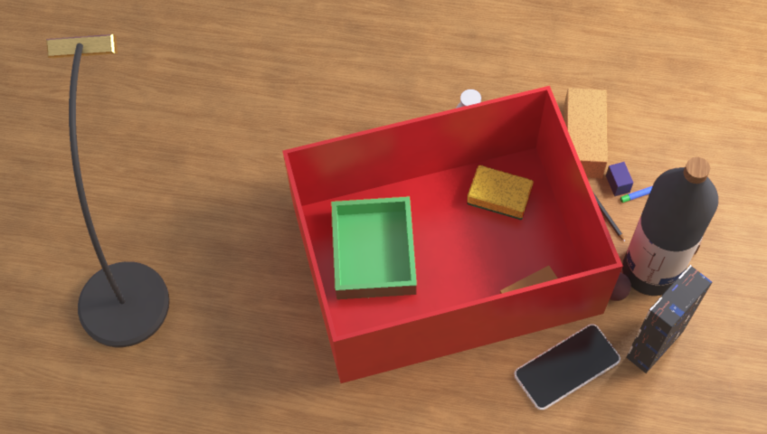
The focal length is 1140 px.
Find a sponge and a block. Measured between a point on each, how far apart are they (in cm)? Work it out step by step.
Sponge: at (499, 193), depth ≈ 173.2 cm
Block: at (619, 179), depth ≈ 173.8 cm
Gap across the image ≈ 18.4 cm
Depth gap = 173.8 - 173.2 = 0.6 cm
Total distance = sqrt(gap across the image^2 + depth gap^2) = sqrt(18.4^2 + 0.6^2) = 18.4 cm
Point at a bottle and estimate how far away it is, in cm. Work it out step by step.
Location: (670, 227)
Opposite edges: (642, 211), (700, 239)
Apparent size = sqrt((700 - 642)^2 + (239 - 211)^2) = 64 px
Actual size ≈ 8.5 cm
Distance = focal length * actual size / apparent size = 1140 * 8.5 / 64 = 151.4 cm
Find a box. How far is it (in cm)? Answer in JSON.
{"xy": [588, 127], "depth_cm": 175.7}
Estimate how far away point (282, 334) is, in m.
1.671
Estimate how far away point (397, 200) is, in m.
1.724
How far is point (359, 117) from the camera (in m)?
1.838
